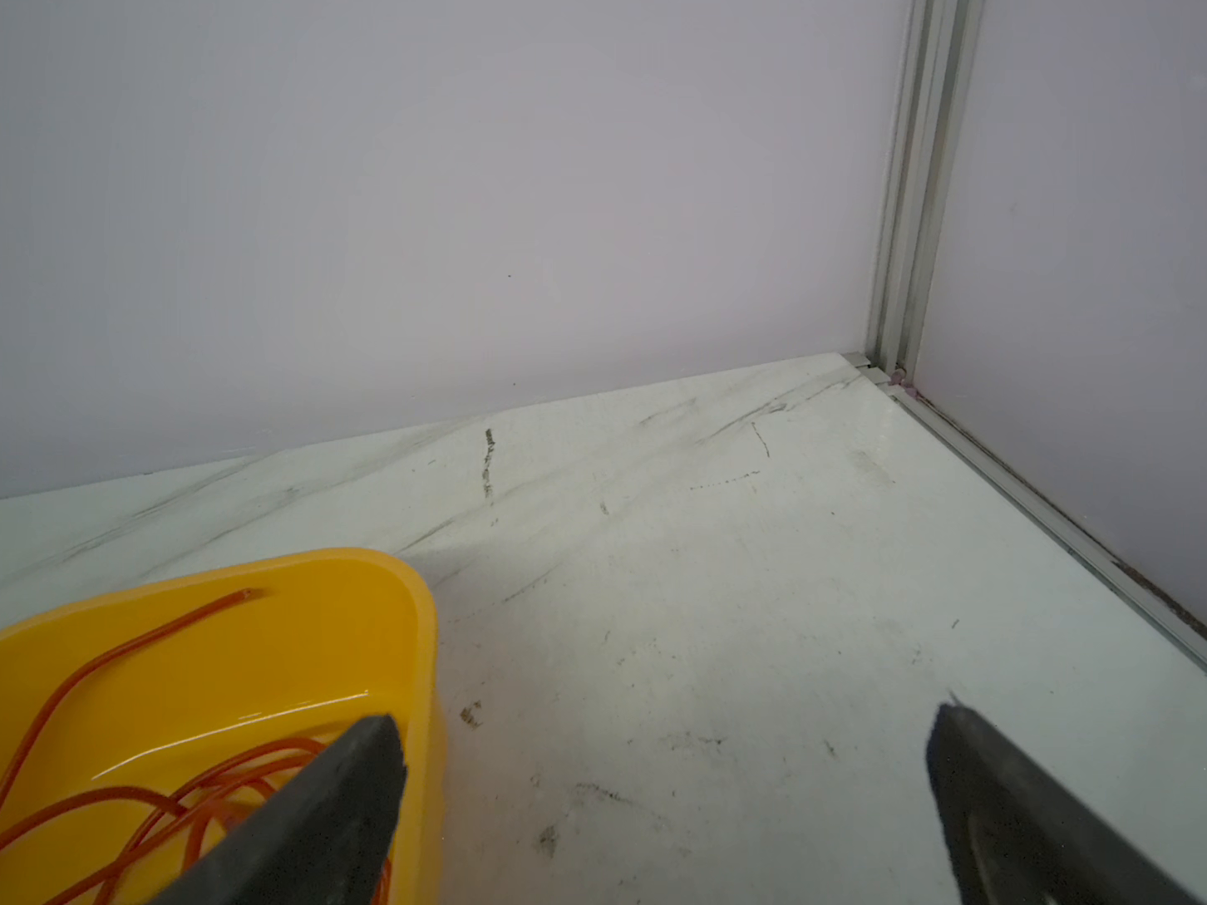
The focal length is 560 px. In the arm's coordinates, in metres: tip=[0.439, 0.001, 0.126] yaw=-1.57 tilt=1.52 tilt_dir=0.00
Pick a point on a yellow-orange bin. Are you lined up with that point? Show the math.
Yellow-orange bin: pixel (315, 655)
Going straight down, the gripper lands: below the image
Gap right in the image ≈ -0.132 m
Gap up in the image ≈ 0.085 m
Image right, in the arm's axes = (cos(yaw), sin(yaw)) = (cos(-1.57), sin(-1.57)) = (0.001, -1.000)
Image up, in the arm's axes = (-sin(yaw), cos(yaw)) = (1.000, 0.001)
Move = gap right · image right + gap up · image up = -0.132 · (0.001, -1.000) + 0.085 · (1.000, 0.001) = (0.085, 0.132) m
Target = tip + move = (0.439, 0.001) + (0.085, 0.132) = (0.524, 0.133) m
Length of the move = √(0.085² + 0.132²) = 0.157 m
Lined up (within 0.02 m)? 0.157 ≥ 0.02, so no
